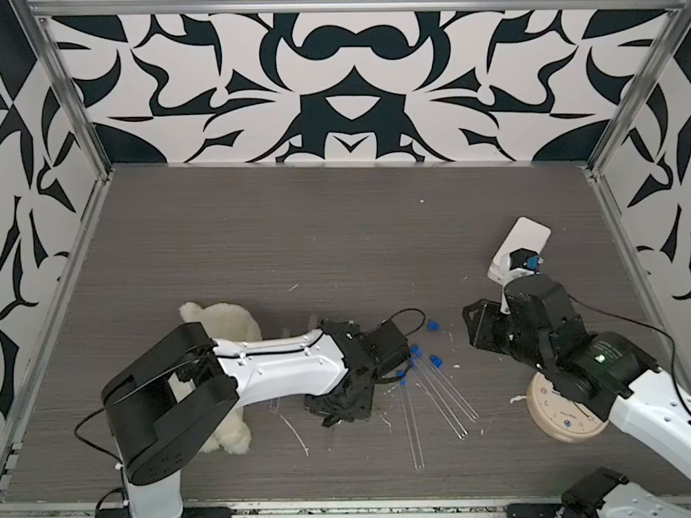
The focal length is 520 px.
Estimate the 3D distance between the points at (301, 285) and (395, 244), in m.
0.217
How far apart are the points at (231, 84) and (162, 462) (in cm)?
81.0
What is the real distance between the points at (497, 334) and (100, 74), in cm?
92.1
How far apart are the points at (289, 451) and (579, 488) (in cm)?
41.9
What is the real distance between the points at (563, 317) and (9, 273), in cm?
90.9
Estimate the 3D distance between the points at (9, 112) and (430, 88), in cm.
81.2
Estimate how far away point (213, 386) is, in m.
0.463
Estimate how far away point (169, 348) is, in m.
0.495
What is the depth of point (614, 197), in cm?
123.1
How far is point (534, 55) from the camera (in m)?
1.061
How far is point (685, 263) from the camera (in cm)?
98.1
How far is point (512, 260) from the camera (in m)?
0.731
